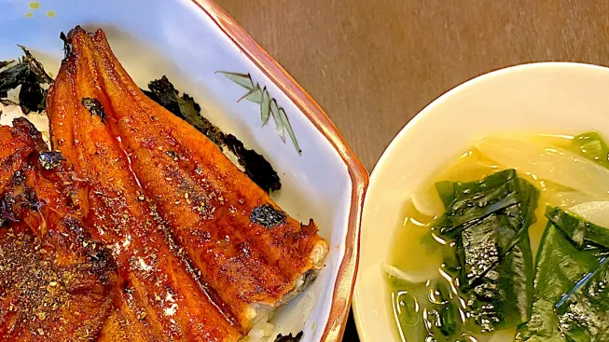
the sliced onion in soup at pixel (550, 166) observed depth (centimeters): 28
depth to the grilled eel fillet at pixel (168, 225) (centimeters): 24
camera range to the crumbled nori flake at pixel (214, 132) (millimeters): 262
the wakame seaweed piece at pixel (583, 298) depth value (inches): 11
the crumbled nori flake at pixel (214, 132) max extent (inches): 2
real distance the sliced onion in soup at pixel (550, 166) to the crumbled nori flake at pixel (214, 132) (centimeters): 13
